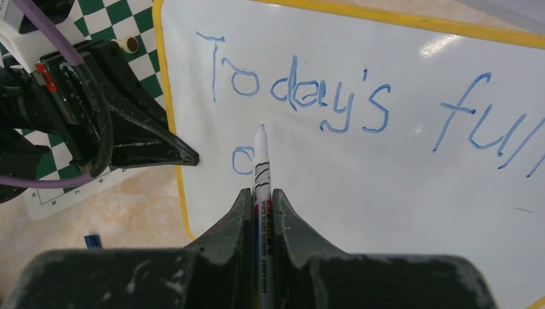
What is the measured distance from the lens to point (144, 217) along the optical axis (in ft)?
1.23

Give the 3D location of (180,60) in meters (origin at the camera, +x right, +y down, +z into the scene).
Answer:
(-0.067, -0.070, 0.201)

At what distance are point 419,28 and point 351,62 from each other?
0.04m

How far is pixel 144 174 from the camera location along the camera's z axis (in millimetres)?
384

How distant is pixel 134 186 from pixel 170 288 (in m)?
0.40

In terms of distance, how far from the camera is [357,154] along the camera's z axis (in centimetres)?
20.6

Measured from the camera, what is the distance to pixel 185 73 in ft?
0.68

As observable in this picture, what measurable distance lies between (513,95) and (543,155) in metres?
0.05

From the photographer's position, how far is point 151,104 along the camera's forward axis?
24.5 cm

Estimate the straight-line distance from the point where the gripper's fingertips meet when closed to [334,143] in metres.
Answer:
0.08

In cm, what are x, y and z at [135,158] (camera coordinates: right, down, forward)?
(-12.6, 0.2, 25.4)

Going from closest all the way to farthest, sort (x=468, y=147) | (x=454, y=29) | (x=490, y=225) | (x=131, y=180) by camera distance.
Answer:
(x=454, y=29) → (x=468, y=147) → (x=490, y=225) → (x=131, y=180)

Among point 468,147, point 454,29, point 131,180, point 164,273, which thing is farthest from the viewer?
point 131,180

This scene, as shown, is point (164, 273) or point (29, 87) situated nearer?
point (164, 273)

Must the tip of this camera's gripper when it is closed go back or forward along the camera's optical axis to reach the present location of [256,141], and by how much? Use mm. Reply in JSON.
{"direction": "forward", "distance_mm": 25}

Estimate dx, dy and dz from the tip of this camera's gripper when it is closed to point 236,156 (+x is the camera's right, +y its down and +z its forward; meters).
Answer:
(-0.027, -0.021, 0.092)

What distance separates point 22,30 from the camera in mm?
181

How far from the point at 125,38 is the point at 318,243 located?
0.45 metres

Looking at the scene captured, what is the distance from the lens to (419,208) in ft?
0.72

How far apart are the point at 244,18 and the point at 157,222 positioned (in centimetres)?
29.8

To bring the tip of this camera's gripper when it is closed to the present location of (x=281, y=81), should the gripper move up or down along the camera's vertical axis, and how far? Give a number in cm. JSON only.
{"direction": "up", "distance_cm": 7.2}

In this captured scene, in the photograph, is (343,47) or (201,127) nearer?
(343,47)

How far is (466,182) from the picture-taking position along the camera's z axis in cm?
19.3

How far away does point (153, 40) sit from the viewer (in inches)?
16.44

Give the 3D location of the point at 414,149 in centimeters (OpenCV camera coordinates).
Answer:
(9.8, -0.5, 19.1)

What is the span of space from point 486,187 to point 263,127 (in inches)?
6.31

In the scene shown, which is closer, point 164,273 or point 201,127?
point 164,273
